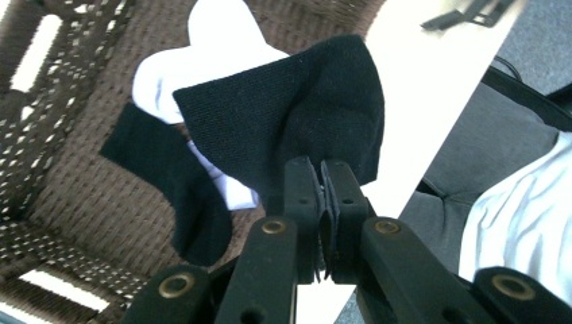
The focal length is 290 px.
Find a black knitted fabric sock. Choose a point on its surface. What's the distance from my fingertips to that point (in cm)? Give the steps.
Where the fingertips would meet: at (311, 181), depth ≈ 11.4 cm
Black knitted fabric sock: at (146, 146), depth ≈ 34.1 cm
Ahead = object depth - fingertip depth = 34.1 - 11.4 = 22.7 cm
Right of the fingertips ≈ -17.3 cm
Down from the fingertips ≈ -2.6 cm
Total distance = √(ahead² + right² + down²) = √(22.7² + (-17.3)² + (-2.6)²) = 28.7 cm
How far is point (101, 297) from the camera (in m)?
0.29
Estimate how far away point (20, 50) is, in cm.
24.8
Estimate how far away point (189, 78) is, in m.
0.32
